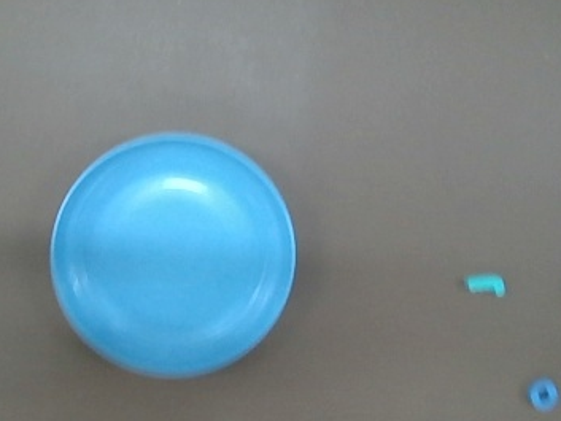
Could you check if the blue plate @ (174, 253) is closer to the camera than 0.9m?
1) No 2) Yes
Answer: 2
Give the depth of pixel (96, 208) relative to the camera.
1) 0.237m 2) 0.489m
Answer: 2
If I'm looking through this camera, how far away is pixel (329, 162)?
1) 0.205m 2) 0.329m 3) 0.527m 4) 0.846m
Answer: 3
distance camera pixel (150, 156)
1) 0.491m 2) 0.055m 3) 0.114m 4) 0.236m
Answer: 1
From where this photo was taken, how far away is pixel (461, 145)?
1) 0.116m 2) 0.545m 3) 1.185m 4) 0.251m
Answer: 2
